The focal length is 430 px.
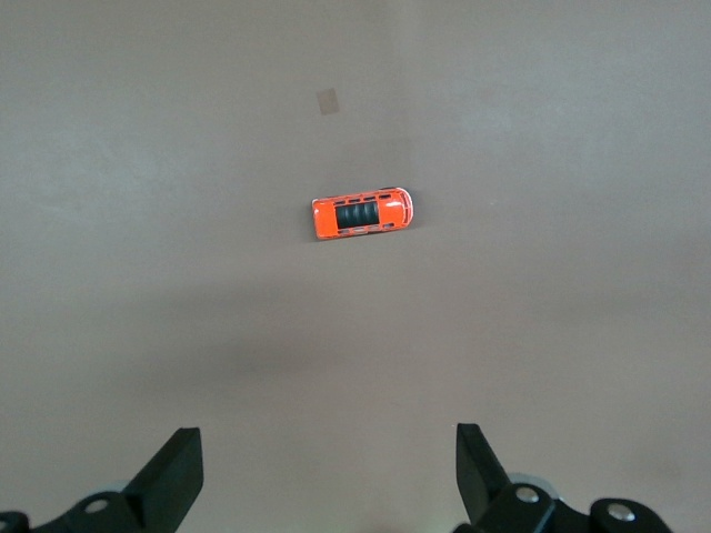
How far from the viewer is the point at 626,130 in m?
0.53

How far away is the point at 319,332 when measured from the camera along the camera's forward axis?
59.6 cm

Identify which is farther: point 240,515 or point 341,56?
point 240,515

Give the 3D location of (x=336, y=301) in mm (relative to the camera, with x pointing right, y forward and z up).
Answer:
(-31, 587, -41)

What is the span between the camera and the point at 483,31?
1.686 feet

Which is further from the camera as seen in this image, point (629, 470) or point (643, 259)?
point (629, 470)

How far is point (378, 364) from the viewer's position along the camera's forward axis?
602 mm

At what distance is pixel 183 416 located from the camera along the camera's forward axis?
0.63 m

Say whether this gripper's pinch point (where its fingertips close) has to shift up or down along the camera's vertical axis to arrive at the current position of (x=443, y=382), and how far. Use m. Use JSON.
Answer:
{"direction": "down", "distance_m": 0.094}

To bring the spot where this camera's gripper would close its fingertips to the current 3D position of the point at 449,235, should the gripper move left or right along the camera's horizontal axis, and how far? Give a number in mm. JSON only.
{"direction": "right", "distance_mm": 129}

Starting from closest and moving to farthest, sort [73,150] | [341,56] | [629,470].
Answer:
[341,56] → [73,150] → [629,470]

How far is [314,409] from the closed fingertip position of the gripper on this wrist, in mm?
477

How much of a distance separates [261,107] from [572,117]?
1.273 feet

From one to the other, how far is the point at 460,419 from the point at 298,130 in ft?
1.49

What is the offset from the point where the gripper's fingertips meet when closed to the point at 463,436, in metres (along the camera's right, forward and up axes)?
(0.047, -0.013, 0.004)

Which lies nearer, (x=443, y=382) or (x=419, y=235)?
(x=419, y=235)

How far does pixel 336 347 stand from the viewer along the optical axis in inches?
23.60

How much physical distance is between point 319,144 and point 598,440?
0.57 m

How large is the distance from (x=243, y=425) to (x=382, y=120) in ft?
1.54

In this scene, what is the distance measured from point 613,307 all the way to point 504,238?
17.7 centimetres

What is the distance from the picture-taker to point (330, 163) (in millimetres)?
552

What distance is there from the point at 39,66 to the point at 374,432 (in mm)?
657

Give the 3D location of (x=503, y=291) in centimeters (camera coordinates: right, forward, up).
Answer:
(19.4, 57.6, -2.7)

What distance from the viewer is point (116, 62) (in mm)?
535

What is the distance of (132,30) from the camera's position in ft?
1.73

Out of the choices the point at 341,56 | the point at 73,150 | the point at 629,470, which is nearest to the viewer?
the point at 341,56

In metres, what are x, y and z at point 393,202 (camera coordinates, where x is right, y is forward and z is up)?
(0.041, 0.511, 0.081)
